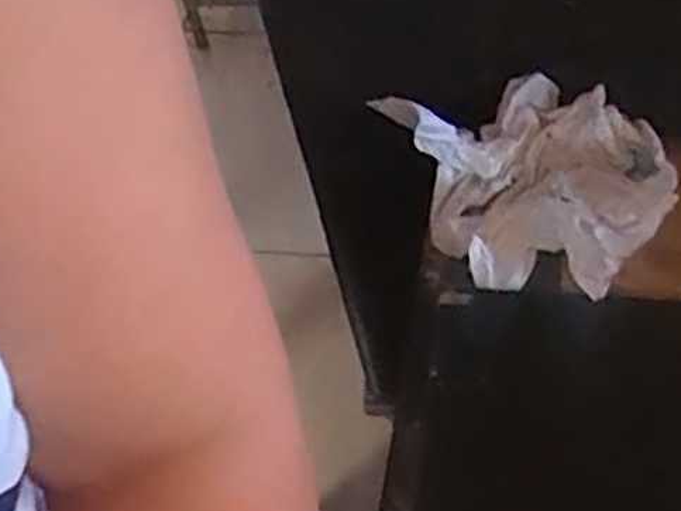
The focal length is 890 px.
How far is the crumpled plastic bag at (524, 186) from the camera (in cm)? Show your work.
Edges: (369, 102), (678, 199)
Actual size ≈ 25.1 cm
Size in the image = sqrt((678 - 369)^2 + (199 - 102)^2) = 324 px
Distance = focal length * actual size / size in the image = 890 * 25.1 / 324 = 68.9 cm
